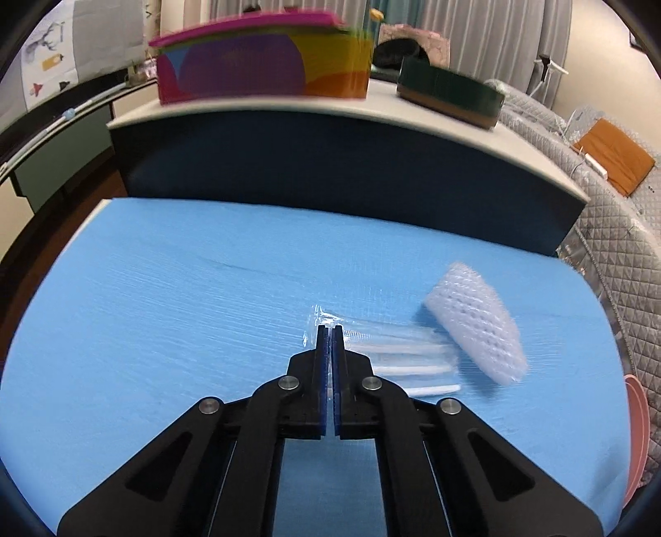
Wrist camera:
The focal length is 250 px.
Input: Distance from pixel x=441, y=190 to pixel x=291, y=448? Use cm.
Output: about 23.0cm
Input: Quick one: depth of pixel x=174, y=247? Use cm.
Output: about 19.0cm
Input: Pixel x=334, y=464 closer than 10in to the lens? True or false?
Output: true
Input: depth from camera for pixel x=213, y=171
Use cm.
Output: about 22.0cm
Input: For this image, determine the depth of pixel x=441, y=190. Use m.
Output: about 0.211m
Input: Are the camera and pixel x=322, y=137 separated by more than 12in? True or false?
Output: false
